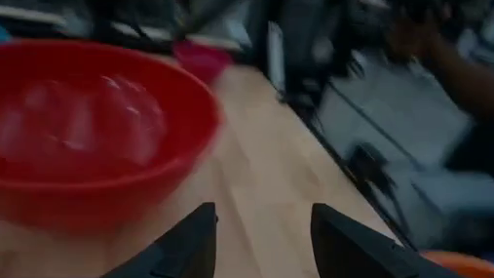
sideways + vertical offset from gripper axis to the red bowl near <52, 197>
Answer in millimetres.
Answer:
left by 133 millimetres, then down by 33 millimetres
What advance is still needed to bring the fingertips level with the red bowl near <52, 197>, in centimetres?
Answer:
8.6 centimetres
